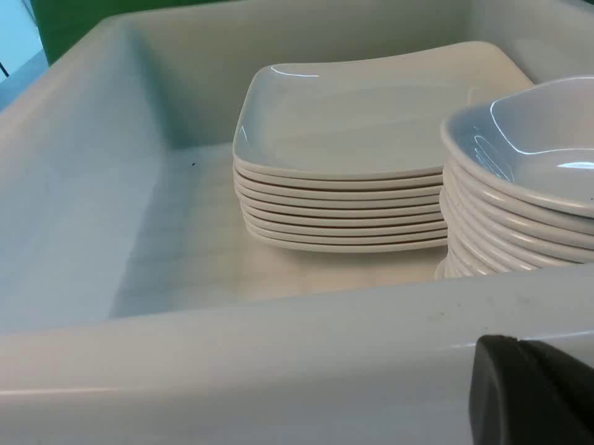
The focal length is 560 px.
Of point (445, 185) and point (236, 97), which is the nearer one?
point (445, 185)

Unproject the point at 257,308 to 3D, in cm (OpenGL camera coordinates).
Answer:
(-1.1, -2.4, -15.8)

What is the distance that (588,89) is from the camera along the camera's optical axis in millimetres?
269

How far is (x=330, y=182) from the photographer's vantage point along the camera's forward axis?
0.356 meters

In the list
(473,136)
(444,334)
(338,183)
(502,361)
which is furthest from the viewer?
(338,183)

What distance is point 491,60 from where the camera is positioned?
0.490m

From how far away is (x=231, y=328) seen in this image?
0.500ft

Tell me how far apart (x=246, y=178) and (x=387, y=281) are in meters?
0.119

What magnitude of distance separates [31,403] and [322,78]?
418 mm

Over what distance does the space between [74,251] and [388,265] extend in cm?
20.8

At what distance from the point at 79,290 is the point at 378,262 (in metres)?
0.199

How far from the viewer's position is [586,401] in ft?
0.287

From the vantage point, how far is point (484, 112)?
0.845ft

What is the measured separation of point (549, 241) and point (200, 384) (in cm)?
13.5

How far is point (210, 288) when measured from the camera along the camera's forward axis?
1.289 ft

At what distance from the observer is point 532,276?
0.155 metres

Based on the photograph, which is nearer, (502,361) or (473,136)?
(502,361)

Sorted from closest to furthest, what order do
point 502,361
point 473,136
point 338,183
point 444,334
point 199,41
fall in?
point 502,361 → point 444,334 → point 473,136 → point 338,183 → point 199,41

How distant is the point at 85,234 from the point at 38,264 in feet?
0.214

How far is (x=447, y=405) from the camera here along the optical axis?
5.69 inches

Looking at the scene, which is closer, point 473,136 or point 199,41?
point 473,136

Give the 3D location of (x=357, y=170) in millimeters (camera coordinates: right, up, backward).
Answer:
(39, 33, -360)

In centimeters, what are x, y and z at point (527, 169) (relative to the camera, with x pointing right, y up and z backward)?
(10.6, 2.4, -25.5)
